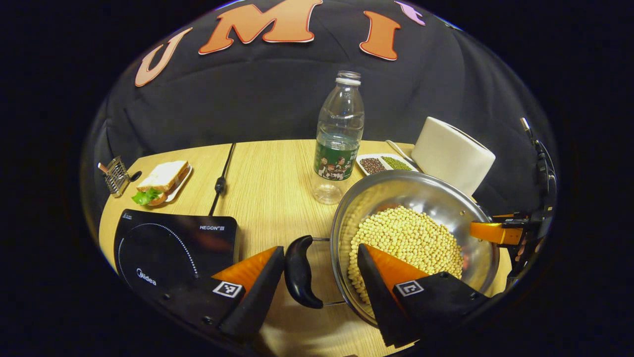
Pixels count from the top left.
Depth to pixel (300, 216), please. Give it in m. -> about 0.244 metres
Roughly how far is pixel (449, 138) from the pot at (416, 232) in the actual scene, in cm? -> about 26.2 centimetres
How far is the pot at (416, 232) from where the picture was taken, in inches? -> about 8.1 inches
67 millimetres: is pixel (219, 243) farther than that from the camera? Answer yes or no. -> yes
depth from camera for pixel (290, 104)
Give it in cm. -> about 43.4 centimetres
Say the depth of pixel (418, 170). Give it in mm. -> about 380 millimetres
